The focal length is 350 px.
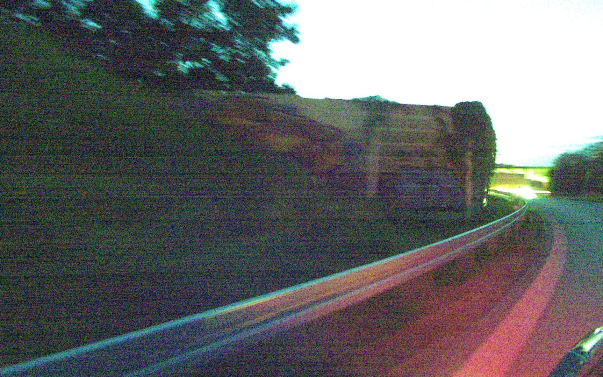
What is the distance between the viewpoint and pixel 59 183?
16.2 ft

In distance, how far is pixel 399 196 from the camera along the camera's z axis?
12.9m

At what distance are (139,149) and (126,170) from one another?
3.52 ft

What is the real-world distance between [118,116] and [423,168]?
1028cm

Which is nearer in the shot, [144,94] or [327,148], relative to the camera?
[144,94]

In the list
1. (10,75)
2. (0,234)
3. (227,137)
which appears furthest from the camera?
(227,137)

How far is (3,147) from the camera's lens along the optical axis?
550cm

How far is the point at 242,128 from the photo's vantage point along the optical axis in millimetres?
11598

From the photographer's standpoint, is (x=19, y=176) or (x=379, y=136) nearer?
(x=19, y=176)

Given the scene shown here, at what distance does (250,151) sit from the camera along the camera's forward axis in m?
9.65

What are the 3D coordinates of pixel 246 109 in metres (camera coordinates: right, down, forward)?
(-1.86, -2.57, 11.64)

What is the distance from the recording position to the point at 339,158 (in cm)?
1235

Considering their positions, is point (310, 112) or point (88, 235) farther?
point (310, 112)

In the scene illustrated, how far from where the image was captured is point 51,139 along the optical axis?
244 inches

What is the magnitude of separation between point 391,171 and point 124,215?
9811 mm

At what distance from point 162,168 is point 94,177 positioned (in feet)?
5.19

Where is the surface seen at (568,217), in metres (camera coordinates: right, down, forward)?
(11.71, 1.19, 15.22)

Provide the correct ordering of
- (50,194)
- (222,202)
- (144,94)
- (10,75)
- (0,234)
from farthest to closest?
(144,94), (10,75), (222,202), (50,194), (0,234)

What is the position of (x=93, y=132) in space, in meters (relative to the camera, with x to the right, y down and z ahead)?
(-4.11, -1.06, 6.82)

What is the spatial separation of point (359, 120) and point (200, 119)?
5505 mm

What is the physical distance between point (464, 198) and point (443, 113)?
3253 mm

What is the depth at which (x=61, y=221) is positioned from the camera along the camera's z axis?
4488 mm

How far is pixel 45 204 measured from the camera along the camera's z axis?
460cm
